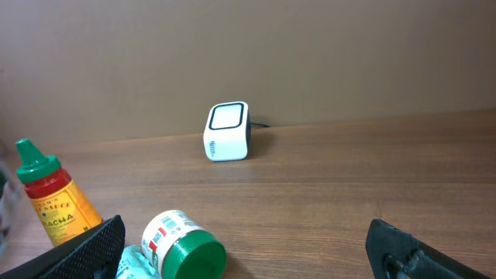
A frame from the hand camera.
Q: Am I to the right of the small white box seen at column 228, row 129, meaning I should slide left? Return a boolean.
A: True
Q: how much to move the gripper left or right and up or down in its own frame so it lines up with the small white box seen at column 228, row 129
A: 38mm to the left, 122mm down.
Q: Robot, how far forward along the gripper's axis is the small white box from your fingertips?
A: About 398mm.
